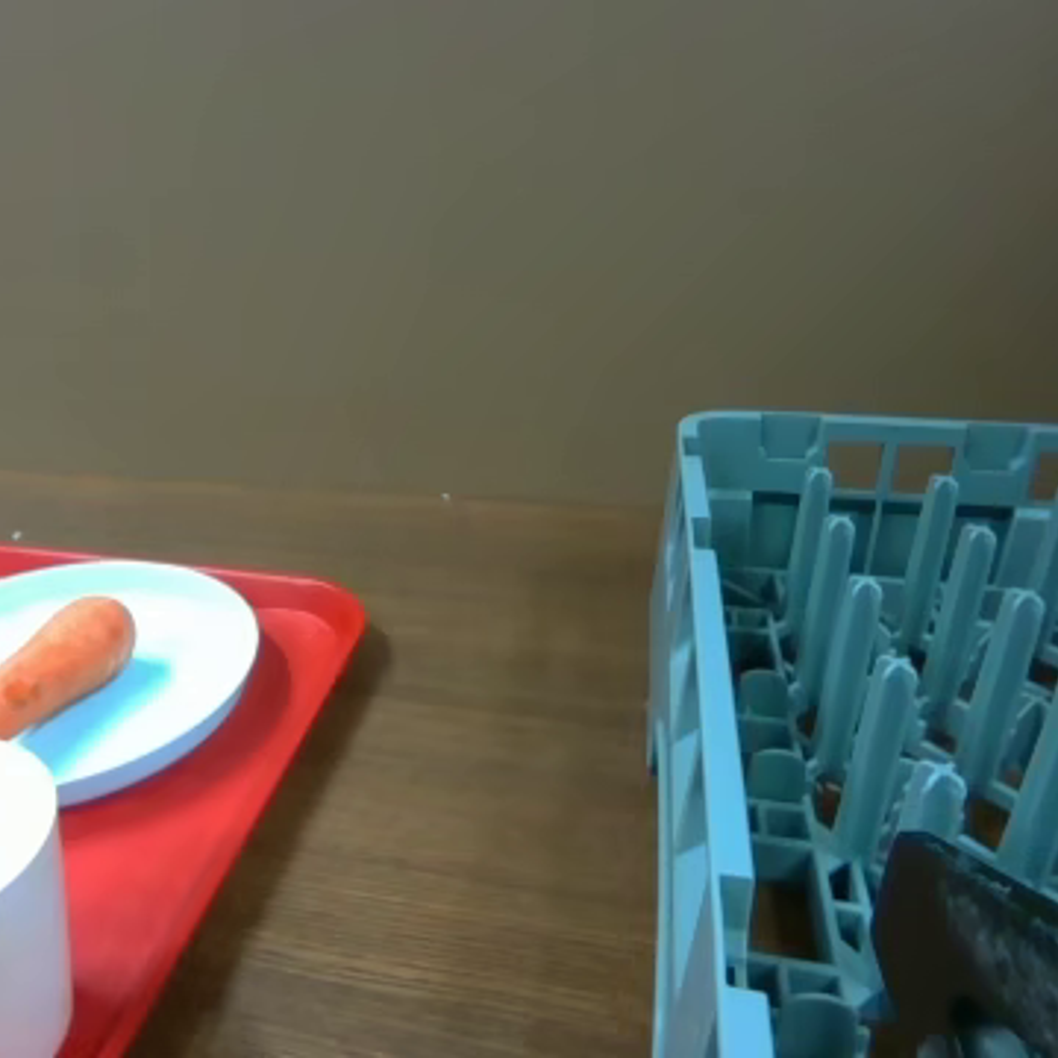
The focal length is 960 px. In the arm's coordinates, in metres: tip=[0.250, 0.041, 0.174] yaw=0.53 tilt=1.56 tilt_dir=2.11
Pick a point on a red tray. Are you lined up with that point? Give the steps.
Red tray: at (151, 839)
Spot straight below the gripper: below the picture
Offset right in the picture ≈ -0.107 m
Offset up in the picture ≈ 0.202 m
Picture right, in the arm's axes = (cos(yaw), sin(yaw)) = (cos(0.53), sin(0.53)) = (0.863, 0.506)
Picture up, in the arm's axes = (-sin(yaw), cos(yaw)) = (-0.506, 0.863)
Move = offset right × picture right + offset up × picture up = -0.107 × (0.863, 0.506) + 0.202 × (-0.506, 0.863) = (-0.195, 0.120) m
Target = tip + move = (0.250, 0.041) + (-0.195, 0.120) = (0.055, 0.161) m
Distance to move = √((-0.195)² + 0.120²) = 0.229 m
Lined up (within 0.02 m)? 0.229 ≥ 0.02, so no
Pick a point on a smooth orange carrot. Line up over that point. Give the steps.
Smooth orange carrot: at (80, 648)
Spot straight below the gripper: below the picture
Offset right in the picture ≈ -0.153 m
Offset up in the picture ≈ 0.279 m
Picture right, in the arm's axes = (cos(yaw), sin(yaw)) = (cos(0.53), sin(0.53)) = (0.863, 0.506)
Picture up, in the arm's axes = (-sin(yaw), cos(yaw)) = (-0.506, 0.863)
Move = offset right × picture right + offset up × picture up = -0.153 × (0.863, 0.506) + 0.279 × (-0.506, 0.863) = (-0.273, 0.163) m
Target = tip + move = (0.250, 0.041) + (-0.273, 0.163) = (-0.023, 0.204) m
Distance to move = √((-0.273)² + 0.163²) = 0.318 m
Lined up before moving (within 0.02 m)? 0.318 ≥ 0.02, so no
